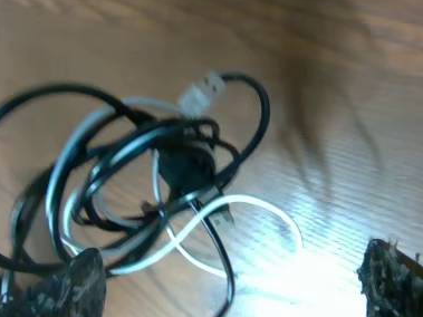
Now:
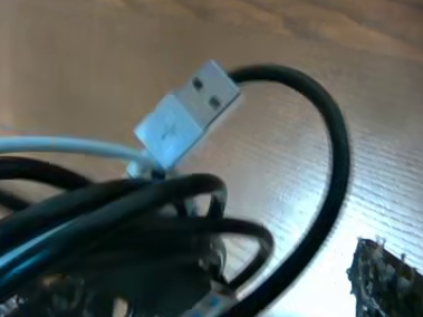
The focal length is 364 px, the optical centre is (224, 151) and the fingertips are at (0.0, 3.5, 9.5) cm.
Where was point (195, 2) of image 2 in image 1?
[164, 17]
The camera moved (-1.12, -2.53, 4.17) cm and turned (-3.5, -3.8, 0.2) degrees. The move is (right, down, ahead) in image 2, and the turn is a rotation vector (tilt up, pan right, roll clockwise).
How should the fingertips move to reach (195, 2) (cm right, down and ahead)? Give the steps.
Match in image 1: (164, 17)
Lens distortion: small
Without the rotation = (164, 17) rotated by (3.5, 3.8, -0.2) degrees = (187, -7)
Parallax in y = -7 - 2 = -9 px, too small to triangulate
Estimated depth ≈ 29.3 cm
Right of the camera = (x - centre x) * depth / focal length = (195 - 224) * 29.3 / 364 = -2.3 cm
Down from the camera = (y - centre y) * depth / focal length = (2 - 151) * 29.3 / 364 = -12.0 cm
From the fingertips = (right, down, depth) - fingertips = (-2.3, -12.0, 29.3) - (0.0, 3.5, 9.5) = (-2.3, -15.5, 19.8) cm
Between the fingers? no
